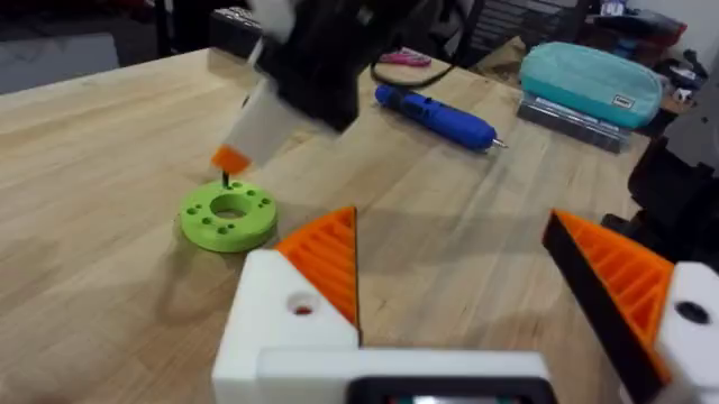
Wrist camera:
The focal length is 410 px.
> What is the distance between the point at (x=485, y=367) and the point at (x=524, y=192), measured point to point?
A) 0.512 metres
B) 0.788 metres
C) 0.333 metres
A)
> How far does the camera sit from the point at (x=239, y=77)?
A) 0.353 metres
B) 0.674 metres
B)
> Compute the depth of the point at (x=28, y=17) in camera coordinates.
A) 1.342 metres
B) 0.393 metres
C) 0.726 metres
A)
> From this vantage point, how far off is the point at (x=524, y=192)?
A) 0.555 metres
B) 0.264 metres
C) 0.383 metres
A)
